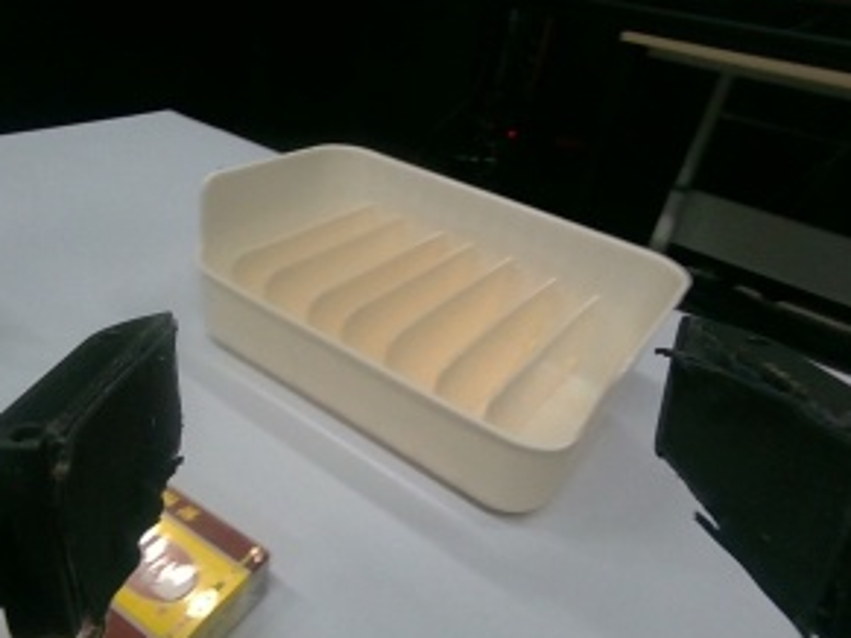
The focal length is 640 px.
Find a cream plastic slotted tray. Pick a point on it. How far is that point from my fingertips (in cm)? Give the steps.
Where the fingertips would meet: pixel (405, 361), depth ≈ 11.2 cm
Cream plastic slotted tray: pixel (448, 314), depth ≈ 32.4 cm
Forward = object depth - fingertip depth = 32.4 - 11.2 = 21.2 cm
Right of the fingertips ≈ 3.9 cm
Down from the fingertips ≈ -1.1 cm
Distance = √(forward² + right² + down²) = √(21.2² + 3.9² + (-1.1)²) = 21.6 cm
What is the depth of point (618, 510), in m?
0.299
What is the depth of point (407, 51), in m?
1.677
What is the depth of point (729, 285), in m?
2.031
